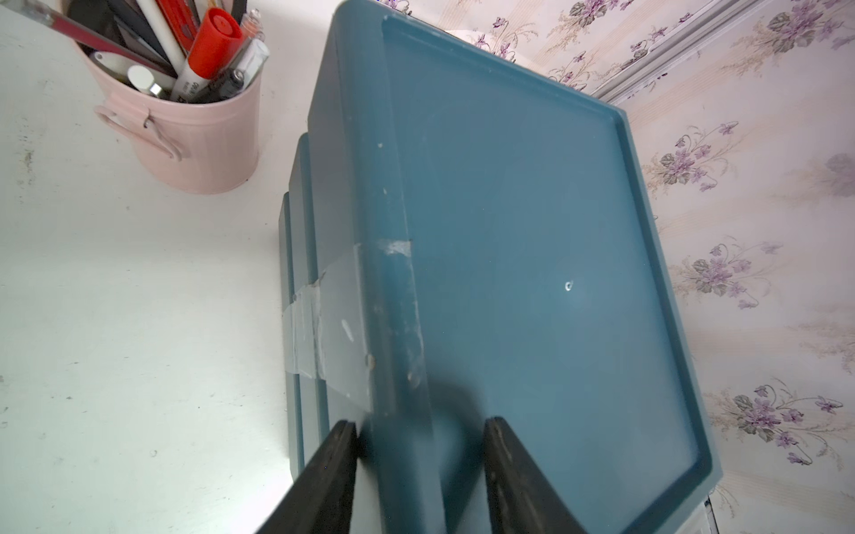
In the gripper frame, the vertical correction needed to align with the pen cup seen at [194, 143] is 0.065 m up.
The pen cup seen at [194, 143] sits 0.200 m from the camera.
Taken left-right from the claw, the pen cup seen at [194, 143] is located 0.152 m left.
